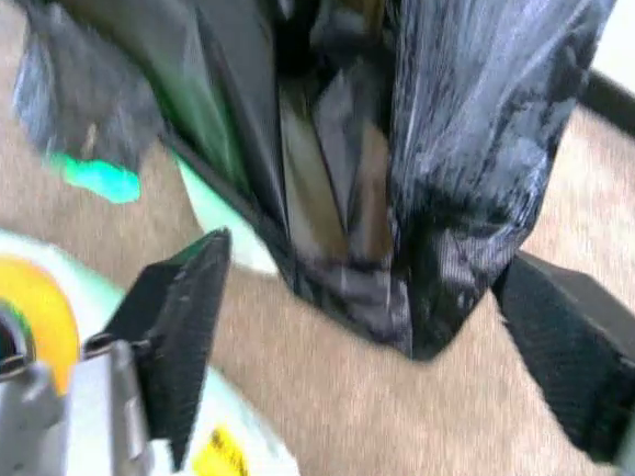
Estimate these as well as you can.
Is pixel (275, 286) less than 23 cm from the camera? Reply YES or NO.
NO.
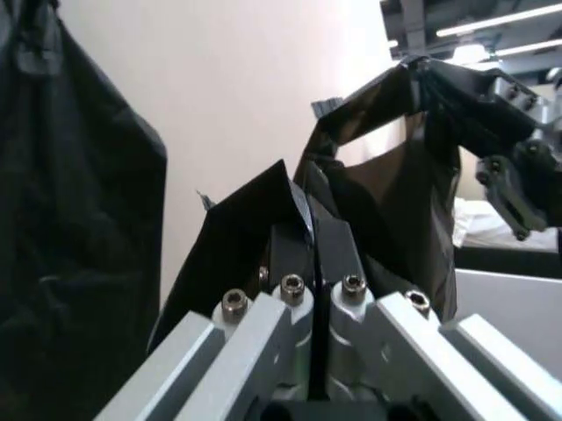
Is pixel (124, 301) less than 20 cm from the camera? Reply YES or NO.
NO.
